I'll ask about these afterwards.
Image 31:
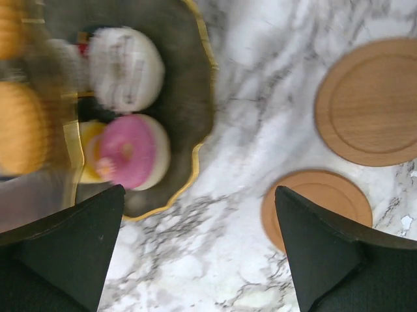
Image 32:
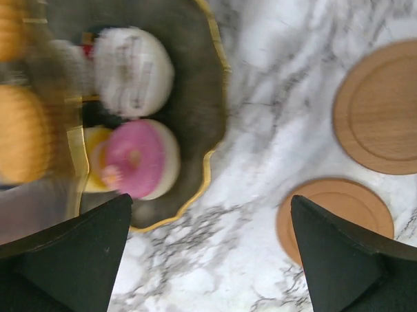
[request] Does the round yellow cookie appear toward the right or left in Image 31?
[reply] left
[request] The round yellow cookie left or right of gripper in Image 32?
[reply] left
